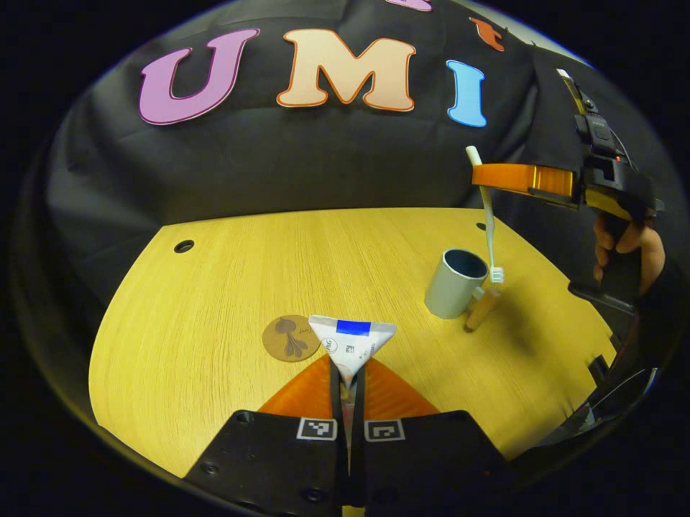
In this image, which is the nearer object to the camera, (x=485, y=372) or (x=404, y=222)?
(x=485, y=372)

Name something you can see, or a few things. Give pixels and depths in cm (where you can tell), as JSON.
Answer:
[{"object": "slim white toothbrush", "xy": [486, 215]}, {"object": "white toothpaste tube", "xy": [351, 343], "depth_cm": 12.0}, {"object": "pale grey cup", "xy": [456, 283], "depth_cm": 28.1}]

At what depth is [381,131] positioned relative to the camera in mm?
502

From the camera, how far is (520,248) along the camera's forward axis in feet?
1.810

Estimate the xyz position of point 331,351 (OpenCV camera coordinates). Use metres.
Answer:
(-0.008, 0.059, 0.119)

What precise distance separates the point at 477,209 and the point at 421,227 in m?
0.382

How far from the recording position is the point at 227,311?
31.6 cm

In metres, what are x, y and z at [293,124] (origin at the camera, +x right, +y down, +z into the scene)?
(-0.121, -0.351, 0.438)

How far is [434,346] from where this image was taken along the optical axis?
10.94 inches

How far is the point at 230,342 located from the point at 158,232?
0.490 meters

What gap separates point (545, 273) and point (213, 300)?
77.1 cm

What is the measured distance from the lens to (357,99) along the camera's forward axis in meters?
0.426

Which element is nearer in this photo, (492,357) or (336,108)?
(492,357)

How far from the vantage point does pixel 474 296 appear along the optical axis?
287mm

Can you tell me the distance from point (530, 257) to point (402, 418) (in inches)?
27.00

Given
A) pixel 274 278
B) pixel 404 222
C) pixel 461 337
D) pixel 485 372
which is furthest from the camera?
pixel 404 222

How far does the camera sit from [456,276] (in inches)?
10.84

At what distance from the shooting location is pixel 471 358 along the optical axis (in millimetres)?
258
